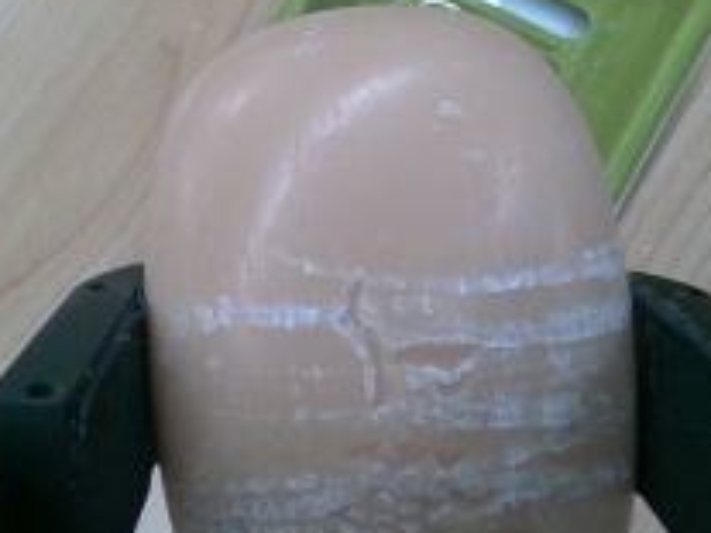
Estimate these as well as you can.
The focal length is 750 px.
measured depth of the point at column 379, row 407	0.070 m.
lens-to-point at column 15, row 180 distance	0.215 m.
depth of the point at column 657, row 91	0.178 m.
the point at column 341, row 448 distance from the point at column 15, row 180	0.180 m.
the point at column 341, row 448 range from camera	0.070 m.
the point at column 362, row 342 / the point at column 379, row 407 distance	0.006 m.
